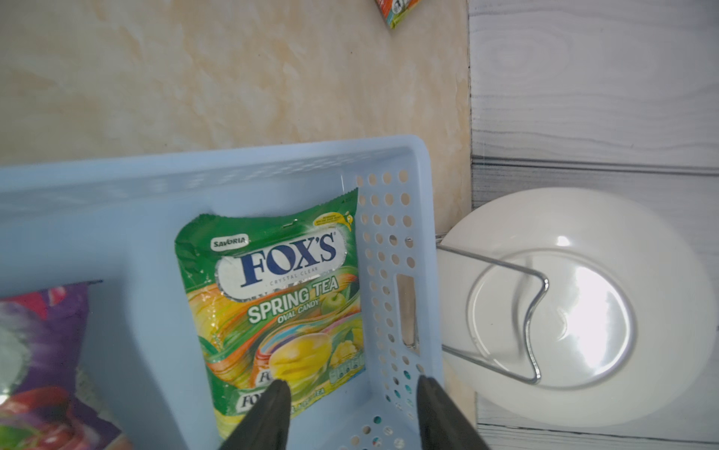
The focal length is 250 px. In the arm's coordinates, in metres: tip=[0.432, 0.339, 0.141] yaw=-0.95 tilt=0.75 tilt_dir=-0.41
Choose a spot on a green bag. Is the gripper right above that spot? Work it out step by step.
Green bag: at (272, 303)
Spot straight below the gripper: (269, 308)
Error right in the image: about 0.002 m
Error up in the image: about 0.002 m
Image right, in the arm's axes = (cos(yaw), sin(yaw)) = (cos(-0.95), sin(-0.95)) = (0.582, -0.813)
Image up, in the arm's axes = (-sin(yaw), cos(yaw)) = (0.813, 0.582)
Move = error right * image right + error up * image up = 0.002 * (0.582, -0.813) + 0.002 * (0.813, 0.582) = (0.003, 0.000) m
Goal = tip + move = (0.432, 0.339) + (0.003, 0.000) = (0.435, 0.339) m
Distance to move = sqrt(0.003^2 + 0.000^2) = 0.003 m
Lined up (within 0.02 m)? 0.003 < 0.02, so yes
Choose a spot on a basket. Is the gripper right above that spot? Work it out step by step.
Basket: at (194, 164)
Spot straight below the gripper: (269, 308)
Error right in the image: about -0.045 m
Error up in the image: about 0.075 m
Image right, in the arm's axes = (cos(yaw), sin(yaw)) = (cos(-0.95), sin(-0.95)) = (0.582, -0.813)
Image up, in the arm's axes = (-sin(yaw), cos(yaw)) = (0.813, 0.582)
Move = error right * image right + error up * image up = -0.045 * (0.582, -0.813) + 0.075 * (0.813, 0.582) = (0.035, 0.080) m
Goal = tip + move = (0.432, 0.339) + (0.035, 0.080) = (0.467, 0.419) m
Distance to move = sqrt(0.035^2 + 0.080^2) = 0.087 m
Lined up (within 0.02 m)? 0.087 >= 0.02, so no
